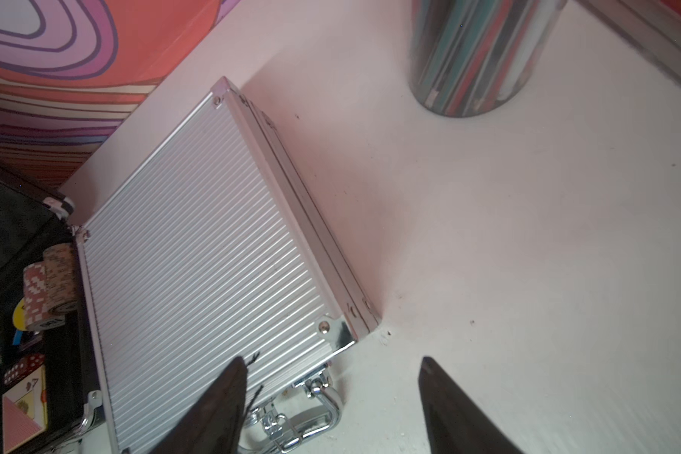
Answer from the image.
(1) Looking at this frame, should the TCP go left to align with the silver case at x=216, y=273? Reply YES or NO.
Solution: YES
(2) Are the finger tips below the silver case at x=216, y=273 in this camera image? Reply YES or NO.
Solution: YES
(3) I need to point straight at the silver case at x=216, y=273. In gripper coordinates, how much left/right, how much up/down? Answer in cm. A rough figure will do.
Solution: 9 to the left, 2 down
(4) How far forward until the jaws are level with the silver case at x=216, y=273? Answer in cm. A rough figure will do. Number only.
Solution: 9
